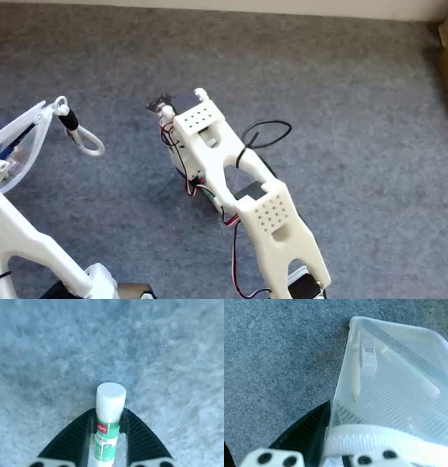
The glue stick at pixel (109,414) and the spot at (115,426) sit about 0.014 m from each other.
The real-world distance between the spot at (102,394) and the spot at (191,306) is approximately 0.071 m.
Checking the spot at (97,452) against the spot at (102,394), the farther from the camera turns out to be the spot at (97,452).
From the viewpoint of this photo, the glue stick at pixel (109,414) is 0.109 m away.
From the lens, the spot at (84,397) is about 0.124 m away.
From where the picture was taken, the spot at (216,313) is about 0.084 m away.
